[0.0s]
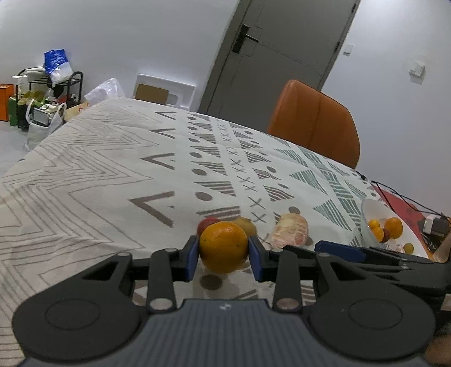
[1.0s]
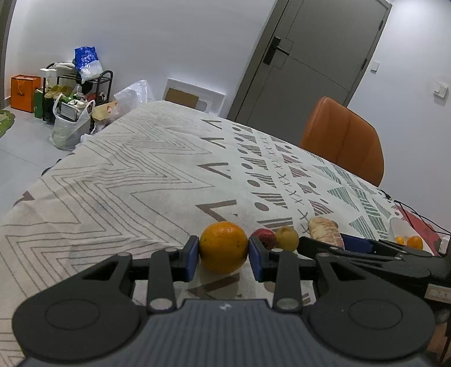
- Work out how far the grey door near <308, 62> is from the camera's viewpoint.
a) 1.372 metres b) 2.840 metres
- a
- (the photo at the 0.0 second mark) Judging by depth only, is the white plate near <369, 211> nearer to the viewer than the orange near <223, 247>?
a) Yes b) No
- b
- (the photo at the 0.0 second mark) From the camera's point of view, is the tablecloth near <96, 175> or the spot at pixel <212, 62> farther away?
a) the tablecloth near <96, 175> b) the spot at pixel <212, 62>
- b
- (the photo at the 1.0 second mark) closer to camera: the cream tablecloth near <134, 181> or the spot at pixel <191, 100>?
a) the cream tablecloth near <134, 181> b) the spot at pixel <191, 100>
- a
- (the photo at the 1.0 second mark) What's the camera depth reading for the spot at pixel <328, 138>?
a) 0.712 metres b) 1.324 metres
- a
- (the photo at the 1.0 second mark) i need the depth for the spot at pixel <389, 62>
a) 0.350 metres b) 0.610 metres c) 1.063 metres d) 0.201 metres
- c
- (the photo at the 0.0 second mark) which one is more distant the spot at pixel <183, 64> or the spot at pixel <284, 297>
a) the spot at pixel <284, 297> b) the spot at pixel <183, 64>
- b
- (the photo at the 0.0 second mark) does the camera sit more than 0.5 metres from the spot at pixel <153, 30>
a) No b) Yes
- b
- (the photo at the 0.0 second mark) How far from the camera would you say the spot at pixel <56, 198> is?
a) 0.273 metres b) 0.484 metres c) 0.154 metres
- c
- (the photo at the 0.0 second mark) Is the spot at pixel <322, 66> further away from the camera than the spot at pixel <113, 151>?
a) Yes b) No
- a
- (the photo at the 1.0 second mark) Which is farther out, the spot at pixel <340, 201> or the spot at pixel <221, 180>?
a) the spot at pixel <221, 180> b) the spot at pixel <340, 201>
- b
